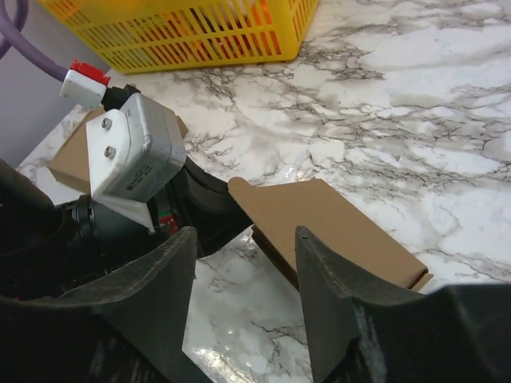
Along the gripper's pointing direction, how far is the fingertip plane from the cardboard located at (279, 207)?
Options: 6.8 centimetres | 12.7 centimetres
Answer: 6.8 centimetres
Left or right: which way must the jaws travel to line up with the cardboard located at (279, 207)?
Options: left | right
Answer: right
